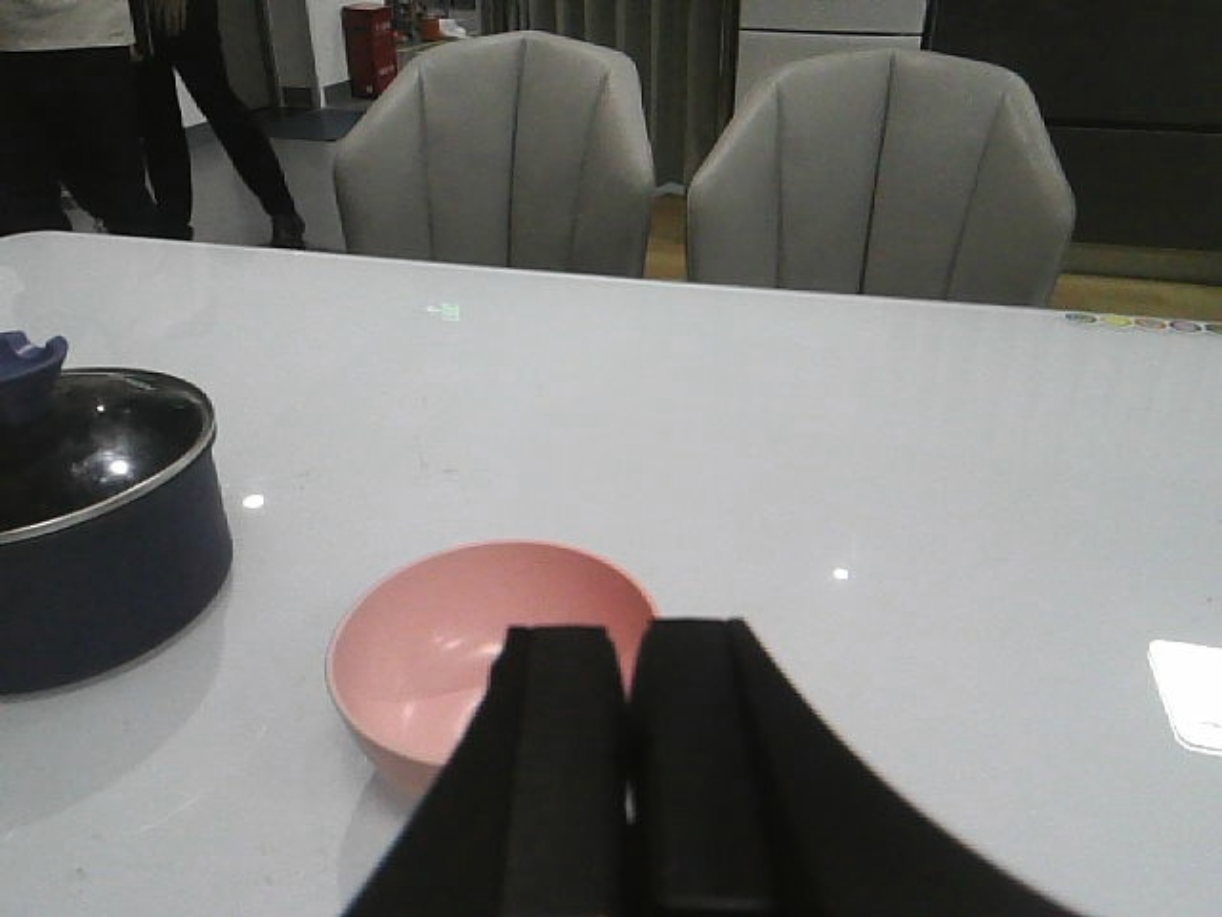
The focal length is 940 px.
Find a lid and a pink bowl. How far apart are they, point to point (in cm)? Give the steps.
Lid: pixel (111, 434), depth ≈ 45.6 cm
Pink bowl: pixel (413, 654), depth ≈ 40.9 cm
Difference across the image ≈ 18.1 cm
Depth difference = 45.6 - 40.9 = 4.7 cm
Straight-line distance = √(difference across the image² + depth difference²) = √(18.1² + 4.7²) = 18.7 cm
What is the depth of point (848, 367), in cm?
74.5
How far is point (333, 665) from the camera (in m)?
0.365
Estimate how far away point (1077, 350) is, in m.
0.763
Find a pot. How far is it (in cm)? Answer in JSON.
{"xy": [117, 545], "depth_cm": 41.7}
